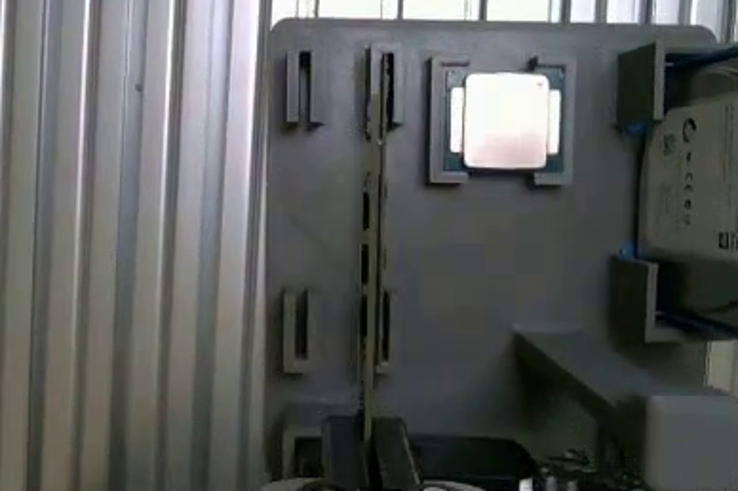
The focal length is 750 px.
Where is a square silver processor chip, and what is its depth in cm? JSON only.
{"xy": [506, 107], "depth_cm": 33.1}
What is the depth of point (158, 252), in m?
0.355
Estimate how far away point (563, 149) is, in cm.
33.5
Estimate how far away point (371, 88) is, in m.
0.321
